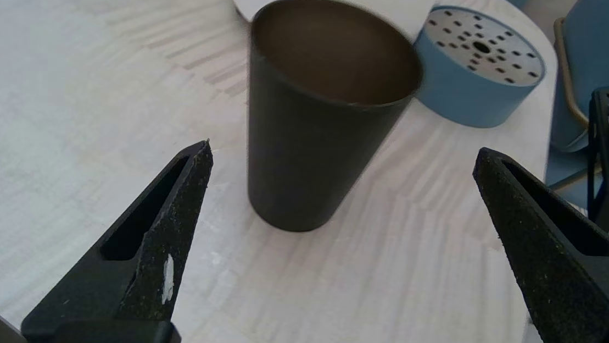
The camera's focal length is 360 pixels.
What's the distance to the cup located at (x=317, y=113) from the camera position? Close to 0.151 meters.
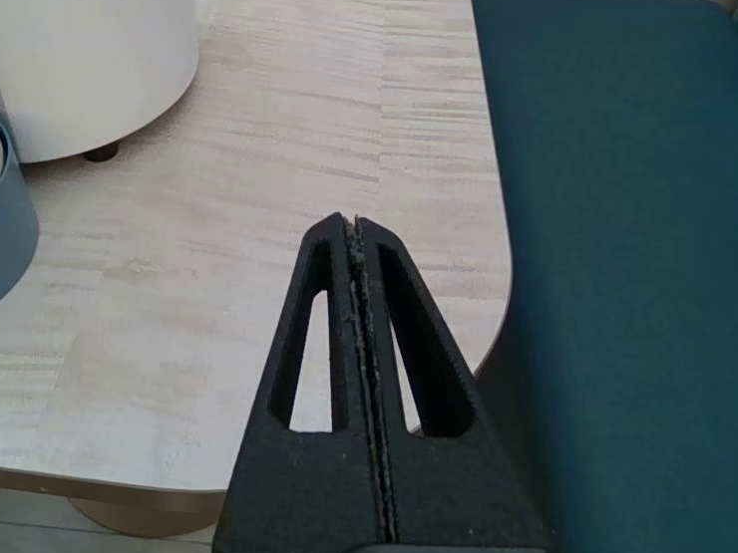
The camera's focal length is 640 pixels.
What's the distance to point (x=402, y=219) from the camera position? Close to 0.331 meters.
